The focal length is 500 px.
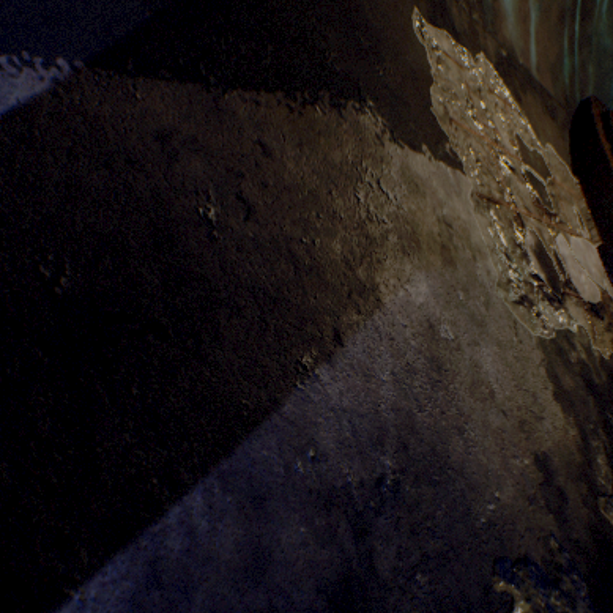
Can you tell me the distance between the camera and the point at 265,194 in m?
1.22

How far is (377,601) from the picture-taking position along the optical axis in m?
0.90

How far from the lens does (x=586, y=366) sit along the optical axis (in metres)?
1.91

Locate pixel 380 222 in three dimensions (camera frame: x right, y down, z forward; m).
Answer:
(0.20, -0.20, 1.32)

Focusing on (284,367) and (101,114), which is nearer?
(284,367)

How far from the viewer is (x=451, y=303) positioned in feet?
4.46

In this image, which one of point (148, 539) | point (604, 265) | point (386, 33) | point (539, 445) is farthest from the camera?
point (604, 265)

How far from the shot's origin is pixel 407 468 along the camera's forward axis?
104cm

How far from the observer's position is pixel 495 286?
1616 millimetres

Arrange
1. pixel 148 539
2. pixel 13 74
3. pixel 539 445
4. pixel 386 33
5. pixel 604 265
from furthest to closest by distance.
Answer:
1. pixel 604 265
2. pixel 386 33
3. pixel 539 445
4. pixel 13 74
5. pixel 148 539

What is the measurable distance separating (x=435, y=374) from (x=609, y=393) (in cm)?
127

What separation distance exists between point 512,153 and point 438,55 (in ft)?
1.89

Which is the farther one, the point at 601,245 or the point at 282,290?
the point at 601,245

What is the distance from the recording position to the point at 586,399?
1.76 metres

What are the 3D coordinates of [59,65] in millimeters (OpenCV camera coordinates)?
(-472, -460, 1159)

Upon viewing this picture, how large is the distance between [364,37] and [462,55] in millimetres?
843

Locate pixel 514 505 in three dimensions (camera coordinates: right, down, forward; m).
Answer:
(0.51, 0.49, 1.12)

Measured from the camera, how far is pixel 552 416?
1.48 metres

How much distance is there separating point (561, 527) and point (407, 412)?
0.60 meters

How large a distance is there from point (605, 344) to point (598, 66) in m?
2.90

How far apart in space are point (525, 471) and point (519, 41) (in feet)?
8.75

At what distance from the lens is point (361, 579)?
91 centimetres

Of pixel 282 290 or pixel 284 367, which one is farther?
pixel 282 290
